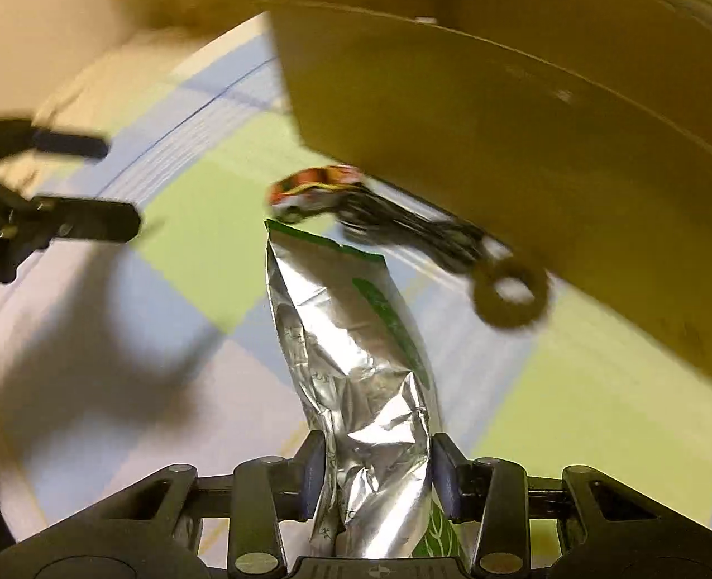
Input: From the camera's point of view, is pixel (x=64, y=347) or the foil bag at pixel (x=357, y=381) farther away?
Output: Pixel (x=64, y=347)
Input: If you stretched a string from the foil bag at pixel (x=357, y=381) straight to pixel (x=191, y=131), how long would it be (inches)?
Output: Around 10.2 in
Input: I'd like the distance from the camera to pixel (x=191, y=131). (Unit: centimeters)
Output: Around 29.0 cm
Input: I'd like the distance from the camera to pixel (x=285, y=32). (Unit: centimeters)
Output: Around 17.7 cm
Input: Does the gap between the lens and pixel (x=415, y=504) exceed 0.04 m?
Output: Yep
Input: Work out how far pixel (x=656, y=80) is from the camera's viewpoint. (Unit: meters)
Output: Around 0.232 m
